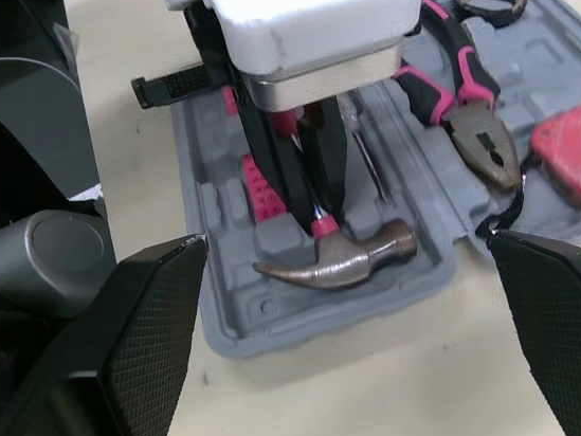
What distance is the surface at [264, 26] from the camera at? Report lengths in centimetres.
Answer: 8.5 centimetres.
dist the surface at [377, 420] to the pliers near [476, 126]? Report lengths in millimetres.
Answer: 148 millimetres.
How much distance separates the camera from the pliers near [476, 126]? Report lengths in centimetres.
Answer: 20.8 centimetres.
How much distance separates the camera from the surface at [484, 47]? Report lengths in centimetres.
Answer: 23.6 centimetres.
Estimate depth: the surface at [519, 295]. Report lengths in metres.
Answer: 0.086 metres.
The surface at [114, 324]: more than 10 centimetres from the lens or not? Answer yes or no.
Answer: No.
